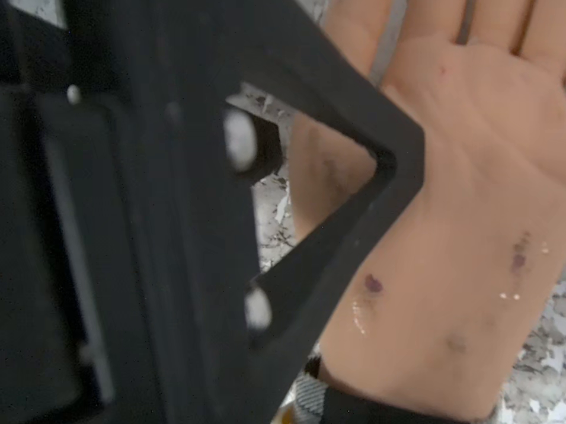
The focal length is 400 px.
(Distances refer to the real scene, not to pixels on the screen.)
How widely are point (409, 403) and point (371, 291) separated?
29 millimetres

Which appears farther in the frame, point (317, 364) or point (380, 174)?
point (317, 364)

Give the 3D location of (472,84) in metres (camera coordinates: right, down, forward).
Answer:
(0.050, -0.031, 0.099)

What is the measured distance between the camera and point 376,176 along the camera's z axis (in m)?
0.088

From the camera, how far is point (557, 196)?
0.297 ft

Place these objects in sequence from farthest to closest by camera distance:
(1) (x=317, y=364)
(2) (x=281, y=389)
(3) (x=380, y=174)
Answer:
(1) (x=317, y=364) > (3) (x=380, y=174) > (2) (x=281, y=389)

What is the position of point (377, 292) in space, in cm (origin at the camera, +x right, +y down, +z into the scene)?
(2.4, 1.9, 9.7)

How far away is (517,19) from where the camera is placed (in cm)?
10.5

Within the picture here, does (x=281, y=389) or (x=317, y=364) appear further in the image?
(x=317, y=364)

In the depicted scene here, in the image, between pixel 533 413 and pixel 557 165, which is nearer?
pixel 557 165

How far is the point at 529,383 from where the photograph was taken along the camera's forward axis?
0.123 meters

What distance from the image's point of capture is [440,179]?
0.095 m

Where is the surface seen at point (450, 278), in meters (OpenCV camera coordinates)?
(0.042, 0.015, 0.093)

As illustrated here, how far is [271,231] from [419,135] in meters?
0.078

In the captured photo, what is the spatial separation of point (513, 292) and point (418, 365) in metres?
0.030

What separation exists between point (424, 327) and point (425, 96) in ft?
0.183

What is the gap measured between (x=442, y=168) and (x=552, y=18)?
0.053 m

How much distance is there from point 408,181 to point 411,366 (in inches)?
1.75

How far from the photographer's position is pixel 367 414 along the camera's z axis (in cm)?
9.7

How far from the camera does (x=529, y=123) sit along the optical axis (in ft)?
0.312

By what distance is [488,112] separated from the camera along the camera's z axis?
97mm

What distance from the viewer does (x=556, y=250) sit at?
91 millimetres

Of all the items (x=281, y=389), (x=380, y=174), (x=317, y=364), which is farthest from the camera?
(x=317, y=364)
